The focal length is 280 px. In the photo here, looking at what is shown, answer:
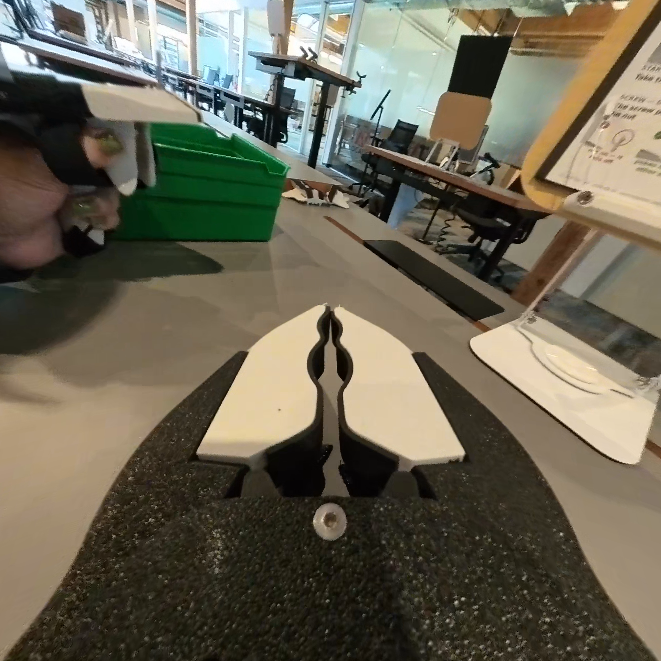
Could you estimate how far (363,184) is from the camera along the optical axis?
4.438 meters

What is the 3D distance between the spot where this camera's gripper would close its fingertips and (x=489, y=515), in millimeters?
105

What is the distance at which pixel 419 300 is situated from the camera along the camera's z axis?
0.388m

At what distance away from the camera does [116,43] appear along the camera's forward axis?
4.250 m

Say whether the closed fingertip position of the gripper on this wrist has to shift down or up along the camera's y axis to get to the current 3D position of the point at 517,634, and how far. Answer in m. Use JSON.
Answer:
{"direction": "down", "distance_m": 0.051}

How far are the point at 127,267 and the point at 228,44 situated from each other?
707.1 cm

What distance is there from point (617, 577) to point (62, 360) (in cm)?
36.7

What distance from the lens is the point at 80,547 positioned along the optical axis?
0.384 ft

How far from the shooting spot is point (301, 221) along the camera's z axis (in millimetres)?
525

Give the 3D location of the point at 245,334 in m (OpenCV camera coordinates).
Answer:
(-0.075, 0.004, 0.245)

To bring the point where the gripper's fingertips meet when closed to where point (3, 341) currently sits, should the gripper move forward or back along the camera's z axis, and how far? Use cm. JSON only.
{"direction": "forward", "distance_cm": 3.9}

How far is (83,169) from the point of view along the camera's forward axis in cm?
17.2

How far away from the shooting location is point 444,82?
368.8 centimetres

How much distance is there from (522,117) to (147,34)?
5.993m

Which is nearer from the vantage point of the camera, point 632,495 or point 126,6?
point 632,495

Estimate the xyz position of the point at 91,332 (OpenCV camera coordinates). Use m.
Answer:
(-0.177, 0.002, 0.205)

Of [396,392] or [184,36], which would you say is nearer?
[396,392]

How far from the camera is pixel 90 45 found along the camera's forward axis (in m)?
3.096

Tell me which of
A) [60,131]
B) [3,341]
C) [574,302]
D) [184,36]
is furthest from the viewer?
[184,36]

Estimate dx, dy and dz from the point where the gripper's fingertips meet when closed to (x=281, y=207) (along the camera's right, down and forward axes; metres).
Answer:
(-0.100, -0.240, 0.419)

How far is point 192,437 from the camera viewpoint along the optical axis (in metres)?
0.067

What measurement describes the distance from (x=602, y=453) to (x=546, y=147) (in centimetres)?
30.5

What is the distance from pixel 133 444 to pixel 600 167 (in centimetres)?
44.3

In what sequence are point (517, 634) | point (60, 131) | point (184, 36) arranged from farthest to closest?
point (184, 36) → point (60, 131) → point (517, 634)

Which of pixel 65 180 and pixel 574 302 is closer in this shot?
pixel 65 180

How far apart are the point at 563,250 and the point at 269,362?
8.276ft

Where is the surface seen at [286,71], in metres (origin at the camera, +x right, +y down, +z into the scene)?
(-0.421, -2.506, 2.683)
